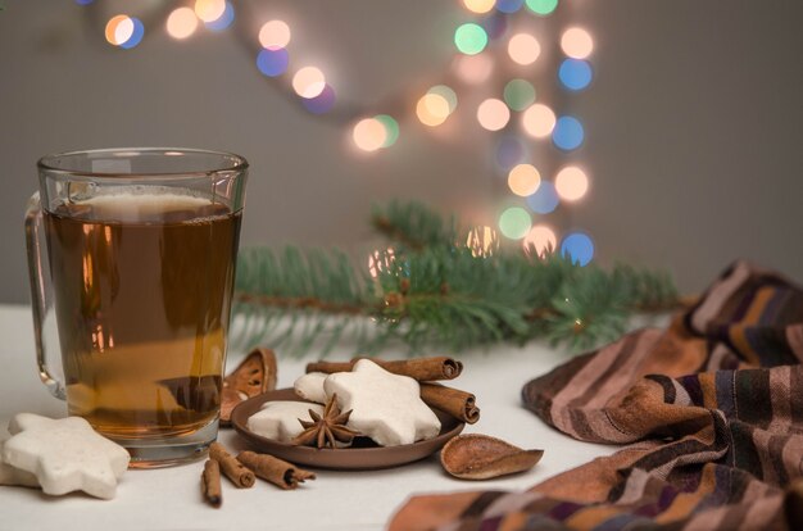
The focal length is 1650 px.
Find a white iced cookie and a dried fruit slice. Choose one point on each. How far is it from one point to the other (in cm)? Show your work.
White iced cookie: at (382, 404), depth: about 68.6 cm
Dried fruit slice: at (485, 457), depth: about 69.2 cm
Difference in the image plane: about 4.9 cm
Depth difference = 69.2 - 68.6 = 0.6 cm
Total distance = sqrt(difference in the image plane^2 + depth difference^2) = sqrt(4.9^2 + 0.6^2) = 4.9 cm
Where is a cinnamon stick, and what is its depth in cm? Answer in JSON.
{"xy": [400, 367], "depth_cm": 73.3}
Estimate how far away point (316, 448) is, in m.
0.68
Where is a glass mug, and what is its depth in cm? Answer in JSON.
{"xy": [139, 291], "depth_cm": 67.6}
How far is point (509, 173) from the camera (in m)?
1.22
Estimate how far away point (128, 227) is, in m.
0.67
